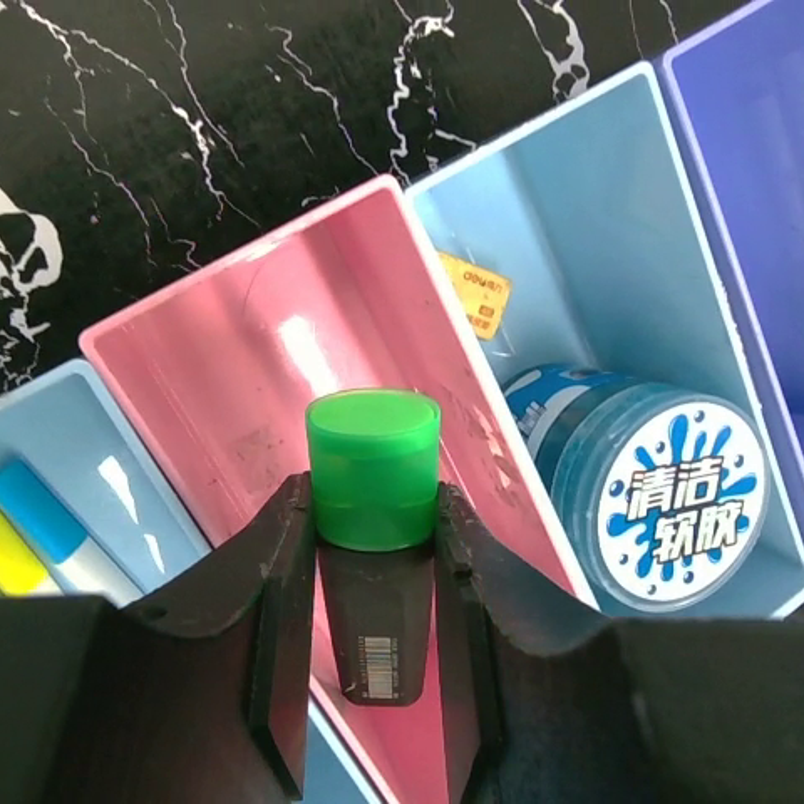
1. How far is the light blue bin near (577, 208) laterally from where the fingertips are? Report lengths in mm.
right: 61 mm
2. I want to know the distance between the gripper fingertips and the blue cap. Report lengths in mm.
roughly 109 mm
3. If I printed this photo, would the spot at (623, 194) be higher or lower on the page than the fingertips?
higher
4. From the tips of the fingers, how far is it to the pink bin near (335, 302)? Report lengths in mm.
roughly 81 mm
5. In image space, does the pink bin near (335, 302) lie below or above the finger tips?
above
